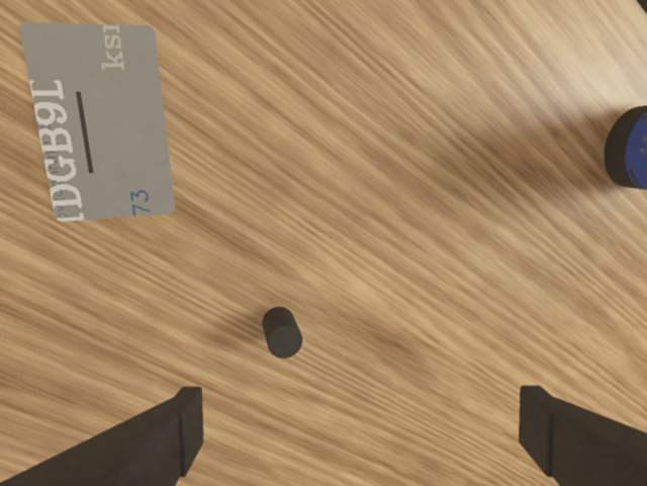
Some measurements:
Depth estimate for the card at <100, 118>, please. Approximately 19.6 cm
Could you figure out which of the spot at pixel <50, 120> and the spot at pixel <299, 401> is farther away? The spot at pixel <299, 401>
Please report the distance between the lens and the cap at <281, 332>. Approximately 21.7 cm
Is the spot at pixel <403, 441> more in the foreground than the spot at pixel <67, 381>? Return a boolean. False
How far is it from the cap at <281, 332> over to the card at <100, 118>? Approximately 13.2 cm
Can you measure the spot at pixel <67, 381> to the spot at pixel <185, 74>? Approximately 16.7 cm
